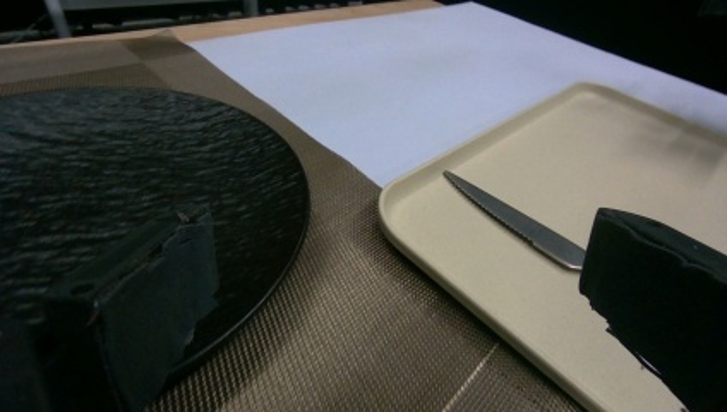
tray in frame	Yes
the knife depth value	227 mm
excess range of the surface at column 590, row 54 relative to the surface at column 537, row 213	307 mm
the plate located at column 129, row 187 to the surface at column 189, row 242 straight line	154 mm
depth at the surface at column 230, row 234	180 mm
